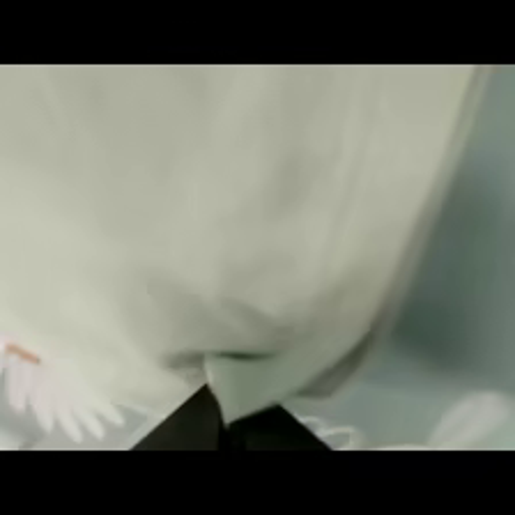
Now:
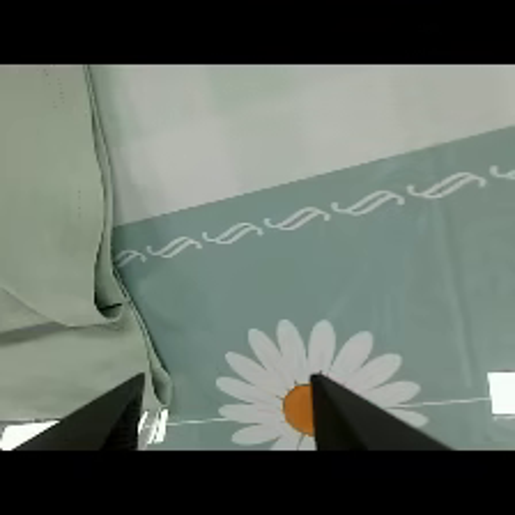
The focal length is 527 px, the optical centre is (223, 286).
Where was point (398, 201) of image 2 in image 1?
out of view
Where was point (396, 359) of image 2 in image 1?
out of view
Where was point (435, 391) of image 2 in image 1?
out of view
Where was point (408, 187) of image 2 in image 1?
out of view
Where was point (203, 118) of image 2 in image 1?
out of view
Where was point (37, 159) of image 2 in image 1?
out of view
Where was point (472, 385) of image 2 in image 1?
out of view
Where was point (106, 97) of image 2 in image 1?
out of view
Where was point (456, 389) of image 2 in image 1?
out of view
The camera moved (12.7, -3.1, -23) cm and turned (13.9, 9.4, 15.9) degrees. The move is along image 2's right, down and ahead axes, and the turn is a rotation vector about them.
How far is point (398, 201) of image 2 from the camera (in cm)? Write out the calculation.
Match in image 1: out of view, so can't triangulate
Depth by eye ≈ 25.3 cm
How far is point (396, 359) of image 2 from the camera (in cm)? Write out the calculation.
Match in image 1: out of view, so can't triangulate
Depth by eye ≈ 28.7 cm
